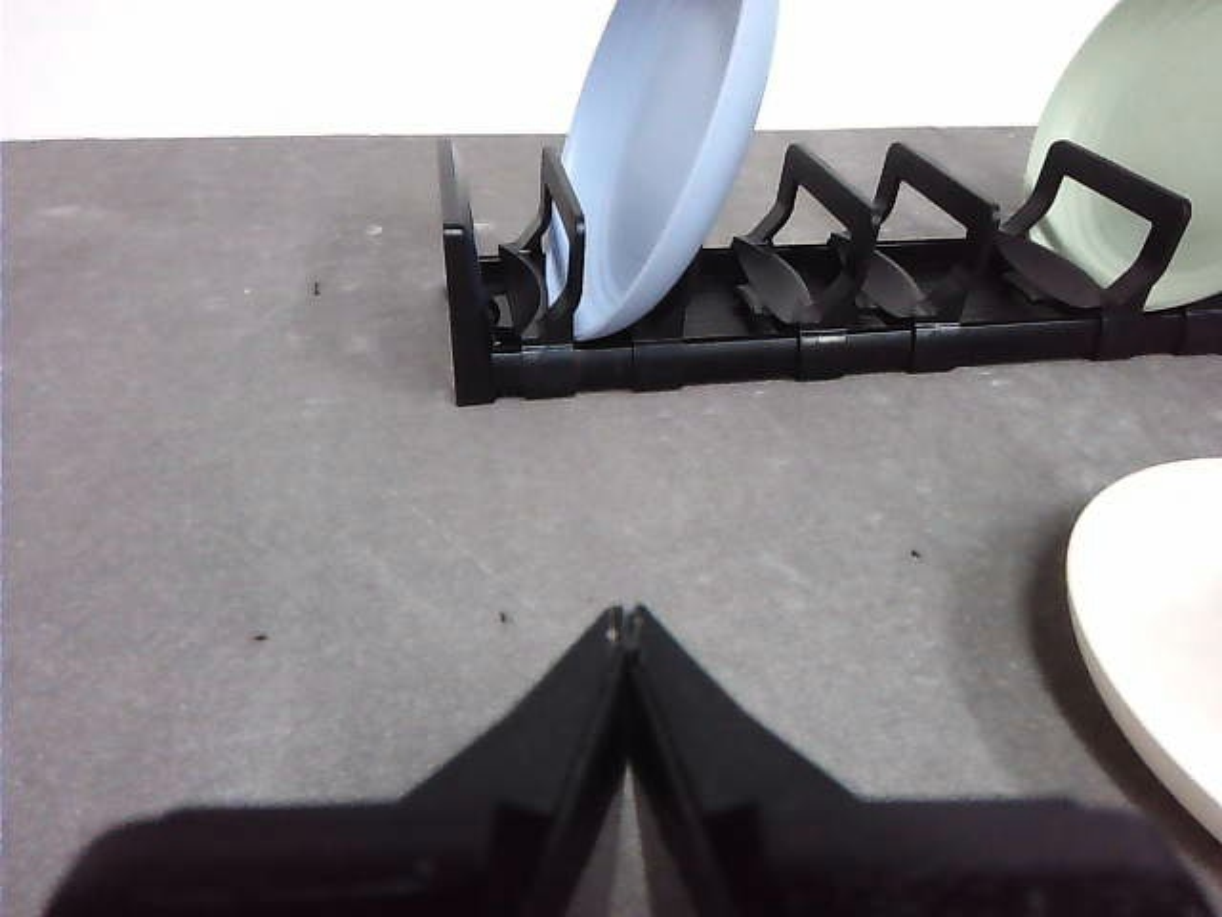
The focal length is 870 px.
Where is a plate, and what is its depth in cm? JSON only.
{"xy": [663, 125], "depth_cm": 40.6}
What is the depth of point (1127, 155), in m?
0.483
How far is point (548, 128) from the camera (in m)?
0.714
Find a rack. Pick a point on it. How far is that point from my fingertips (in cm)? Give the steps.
Where the fingertips would meet: at (624, 635), depth: about 13.3 cm
Rack: at (913, 295), depth: about 42.8 cm
Ahead = object depth - fingertip depth = 42.8 - 13.3 = 29.5 cm
Right of the fingertips: about 14.2 cm
Down from the fingertips: about -10.8 cm
Distance = sqrt(ahead^2 + right^2 + down^2) = sqrt(29.5^2 + 14.2^2 + (-10.8)^2) = 34.5 cm
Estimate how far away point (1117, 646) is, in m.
0.252
